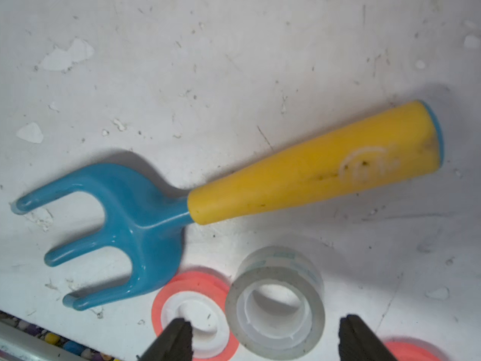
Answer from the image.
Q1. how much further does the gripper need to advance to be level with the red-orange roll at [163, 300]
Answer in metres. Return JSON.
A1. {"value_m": 0.037}

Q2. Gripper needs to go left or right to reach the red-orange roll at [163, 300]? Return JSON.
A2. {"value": "left"}

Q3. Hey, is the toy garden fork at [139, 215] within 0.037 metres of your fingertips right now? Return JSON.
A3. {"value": false}

